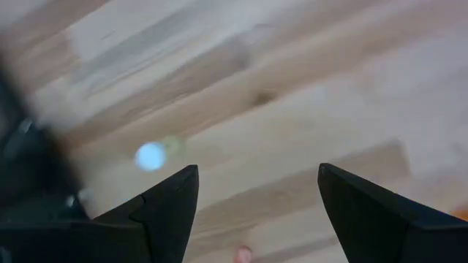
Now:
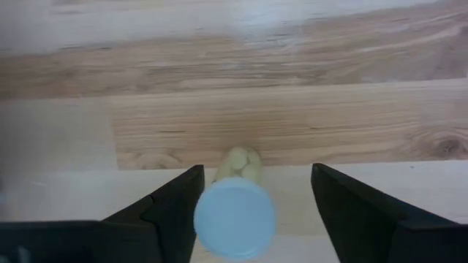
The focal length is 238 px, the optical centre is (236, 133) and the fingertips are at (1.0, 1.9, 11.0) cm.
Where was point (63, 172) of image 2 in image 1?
[110, 170]
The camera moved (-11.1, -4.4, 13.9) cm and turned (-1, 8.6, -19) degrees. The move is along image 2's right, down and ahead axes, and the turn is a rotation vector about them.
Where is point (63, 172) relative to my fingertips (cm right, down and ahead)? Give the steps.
Same point in image 1: (110, 170)
Lens distortion: small
Corrected for the turn = (110, 170) rotated by (1, -8.6, 19) degrees = (55, 116)
Shift in y = 116 - 172 = -56 px
Pixels from centre = 116 - 133 = -17 px
Depth = (focal length · move down - pixels from centre · move ahead) / shift = (238 · (-4.4) - (-17) · 13.9) / (-56) = (-1047.2 - (-236.3)) / (-56) = -810.9 / (-56) = 14.5 cm
Right of the camera ≈ -10.7 cm
Down from the camera ≈ 2.4 cm
From the fingertips = (right, down, depth) - fingertips = (-10.7, 2.4, 14.5) - (1.0, 1.9, 11.0) = (-11.7, 0.5, 3.5) cm
Between the fingers? no
